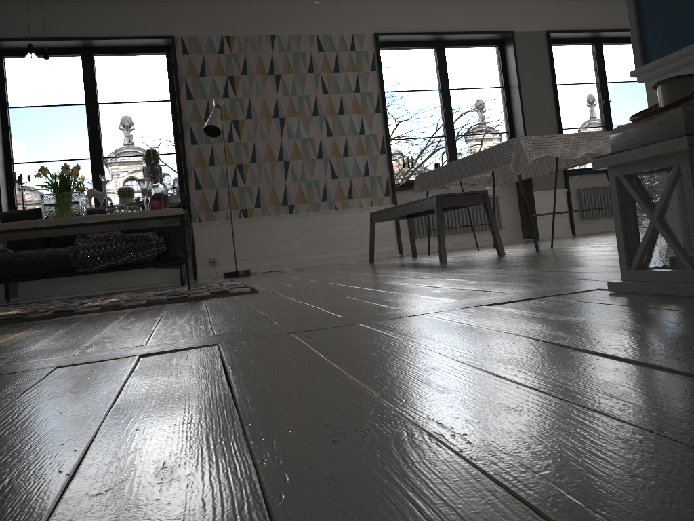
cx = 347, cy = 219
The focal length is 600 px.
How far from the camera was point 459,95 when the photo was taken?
41479 millimetres

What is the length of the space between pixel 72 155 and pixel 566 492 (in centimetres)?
3834

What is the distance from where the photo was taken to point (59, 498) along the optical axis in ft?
1.63

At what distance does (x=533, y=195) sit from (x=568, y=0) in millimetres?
2589

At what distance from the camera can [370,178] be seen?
6916mm

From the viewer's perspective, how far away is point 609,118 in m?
8.03

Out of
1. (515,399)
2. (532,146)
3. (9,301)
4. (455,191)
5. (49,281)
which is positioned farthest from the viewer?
(455,191)

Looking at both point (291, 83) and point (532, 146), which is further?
point (291, 83)

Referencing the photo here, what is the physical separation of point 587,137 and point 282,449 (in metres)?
4.08

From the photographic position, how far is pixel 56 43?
6.21m

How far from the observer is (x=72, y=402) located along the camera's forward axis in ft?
2.80

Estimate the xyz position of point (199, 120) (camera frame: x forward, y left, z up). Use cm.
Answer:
(648, 159, 107)

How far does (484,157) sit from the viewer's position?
4490mm

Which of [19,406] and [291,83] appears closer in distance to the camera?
[19,406]

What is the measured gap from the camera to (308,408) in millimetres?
687

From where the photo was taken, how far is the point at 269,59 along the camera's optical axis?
22.0 ft

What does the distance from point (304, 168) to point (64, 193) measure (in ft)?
11.1

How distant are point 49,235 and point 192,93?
2.95 meters

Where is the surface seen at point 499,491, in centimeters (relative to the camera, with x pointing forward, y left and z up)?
(41, -10, -19)

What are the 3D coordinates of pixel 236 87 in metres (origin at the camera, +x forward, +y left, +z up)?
(6.60, 1.22, 1.45)

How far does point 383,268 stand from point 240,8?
3986 mm

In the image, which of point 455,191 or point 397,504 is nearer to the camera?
point 397,504

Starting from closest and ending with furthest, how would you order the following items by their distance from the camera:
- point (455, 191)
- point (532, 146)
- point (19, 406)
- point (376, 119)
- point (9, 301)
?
point (19, 406) → point (532, 146) → point (9, 301) → point (376, 119) → point (455, 191)
